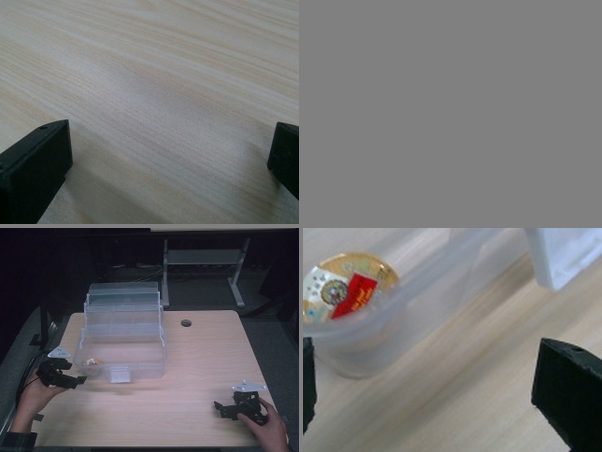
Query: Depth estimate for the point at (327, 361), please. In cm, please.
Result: roughly 20.0 cm
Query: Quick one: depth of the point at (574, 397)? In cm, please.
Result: roughly 8.8 cm
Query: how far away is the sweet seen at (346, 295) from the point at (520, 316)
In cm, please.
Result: roughly 12.5 cm
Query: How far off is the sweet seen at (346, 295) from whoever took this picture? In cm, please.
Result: roughly 19.2 cm
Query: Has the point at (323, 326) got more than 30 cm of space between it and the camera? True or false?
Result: false
